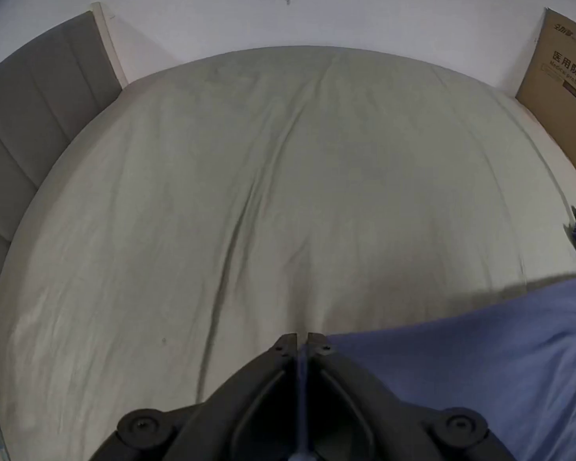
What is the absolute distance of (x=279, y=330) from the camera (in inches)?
5.36

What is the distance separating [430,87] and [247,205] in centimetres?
46.9

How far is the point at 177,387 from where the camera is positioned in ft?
0.382

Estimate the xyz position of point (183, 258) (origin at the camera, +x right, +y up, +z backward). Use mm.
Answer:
(-85, -22, -170)

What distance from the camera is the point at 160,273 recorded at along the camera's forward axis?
0.537 feet

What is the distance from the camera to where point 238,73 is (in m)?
0.395

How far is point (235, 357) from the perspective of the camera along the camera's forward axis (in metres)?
0.128

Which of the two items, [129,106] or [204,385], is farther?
[129,106]

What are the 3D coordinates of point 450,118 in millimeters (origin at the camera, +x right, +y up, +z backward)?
(264, 193, -277)

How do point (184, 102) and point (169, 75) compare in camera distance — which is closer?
point (184, 102)

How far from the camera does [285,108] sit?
11.16 inches

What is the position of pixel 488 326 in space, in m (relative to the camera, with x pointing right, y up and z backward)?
(0.161, -0.076, -0.120)

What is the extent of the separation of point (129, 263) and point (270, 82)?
358 millimetres

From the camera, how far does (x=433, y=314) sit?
130mm

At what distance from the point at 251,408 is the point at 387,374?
105mm

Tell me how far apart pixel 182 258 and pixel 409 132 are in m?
0.294

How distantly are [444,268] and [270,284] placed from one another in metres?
0.137

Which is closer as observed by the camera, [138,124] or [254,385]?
[254,385]

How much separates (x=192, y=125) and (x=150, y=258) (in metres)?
0.206

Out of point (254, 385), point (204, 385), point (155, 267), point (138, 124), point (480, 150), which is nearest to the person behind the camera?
point (254, 385)

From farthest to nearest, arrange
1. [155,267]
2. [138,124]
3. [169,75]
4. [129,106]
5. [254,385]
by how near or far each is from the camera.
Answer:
[169,75] > [129,106] > [138,124] > [155,267] > [254,385]

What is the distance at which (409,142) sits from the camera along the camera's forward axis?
0.766ft

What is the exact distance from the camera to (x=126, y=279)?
16.3cm
